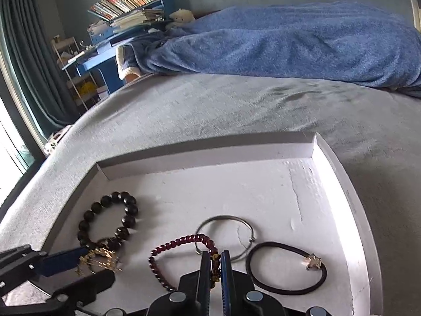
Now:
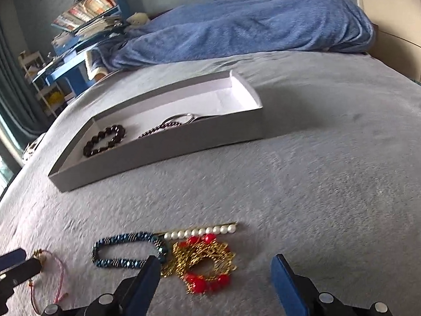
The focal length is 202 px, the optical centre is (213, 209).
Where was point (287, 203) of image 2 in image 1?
out of view
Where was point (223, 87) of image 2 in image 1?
[299, 155]
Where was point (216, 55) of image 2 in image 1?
[270, 74]
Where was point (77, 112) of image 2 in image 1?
[94, 126]
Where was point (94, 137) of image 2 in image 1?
[96, 205]
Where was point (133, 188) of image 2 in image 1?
out of view
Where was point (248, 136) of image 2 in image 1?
out of view
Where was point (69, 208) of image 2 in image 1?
out of view
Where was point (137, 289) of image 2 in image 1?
on the gripper
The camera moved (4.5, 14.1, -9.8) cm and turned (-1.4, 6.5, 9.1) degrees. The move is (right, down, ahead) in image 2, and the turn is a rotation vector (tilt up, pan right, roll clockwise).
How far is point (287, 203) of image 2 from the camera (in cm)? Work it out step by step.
In image 1: out of view, so can't triangulate
Depth by eye ≈ 15.1 cm
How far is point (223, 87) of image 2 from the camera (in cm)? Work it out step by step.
In image 1: (299, 155)
Lens distortion: too large to triangulate
Depth by eye ≈ 31.6 cm
